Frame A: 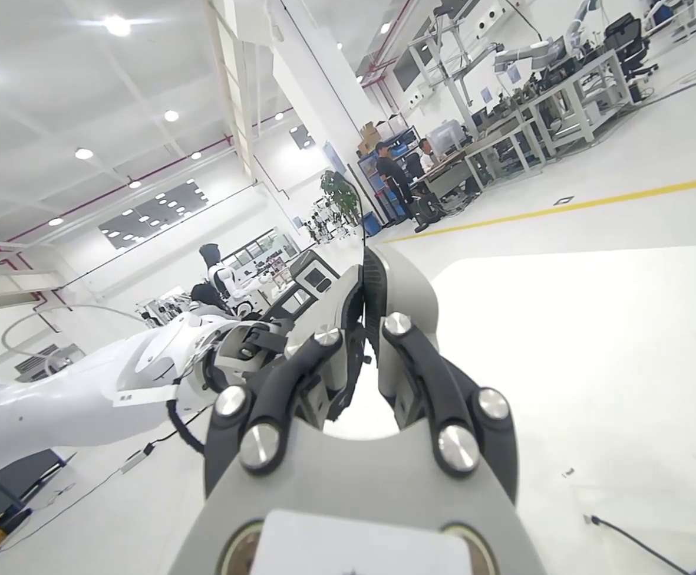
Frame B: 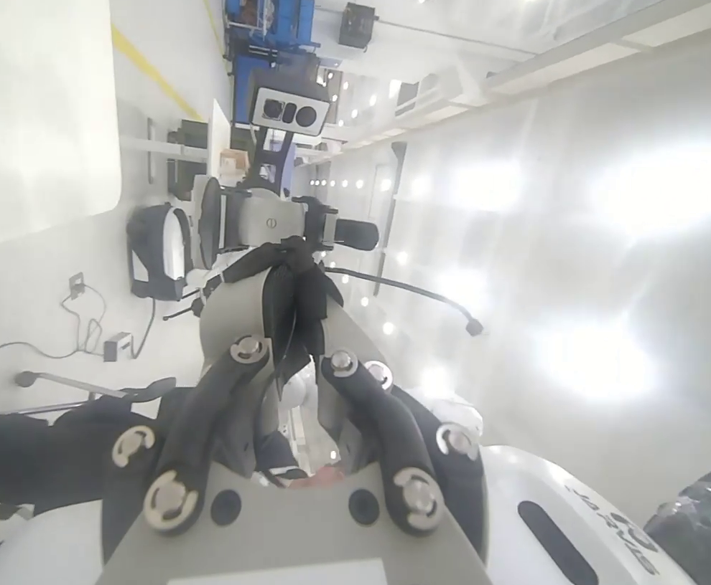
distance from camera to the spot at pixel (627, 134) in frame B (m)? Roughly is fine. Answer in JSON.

{"result_m": 3.9}

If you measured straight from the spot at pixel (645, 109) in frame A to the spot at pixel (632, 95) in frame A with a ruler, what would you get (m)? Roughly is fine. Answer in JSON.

{"result_m": 0.5}

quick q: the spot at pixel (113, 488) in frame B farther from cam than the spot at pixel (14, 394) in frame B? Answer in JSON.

{"result": false}

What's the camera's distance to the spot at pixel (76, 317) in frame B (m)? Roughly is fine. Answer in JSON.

{"result_m": 1.4}

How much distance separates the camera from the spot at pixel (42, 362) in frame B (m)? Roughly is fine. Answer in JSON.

{"result_m": 1.2}

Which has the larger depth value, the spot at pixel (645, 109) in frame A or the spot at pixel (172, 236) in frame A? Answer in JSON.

{"result": "spot at pixel (172, 236) in frame A"}

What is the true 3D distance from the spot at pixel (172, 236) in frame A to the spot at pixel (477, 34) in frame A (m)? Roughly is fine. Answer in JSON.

{"result_m": 7.3}

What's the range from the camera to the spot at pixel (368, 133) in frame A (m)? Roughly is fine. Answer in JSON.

{"result_m": 4.2}

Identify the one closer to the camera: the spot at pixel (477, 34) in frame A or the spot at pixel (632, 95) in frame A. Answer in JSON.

{"result": "spot at pixel (632, 95) in frame A"}

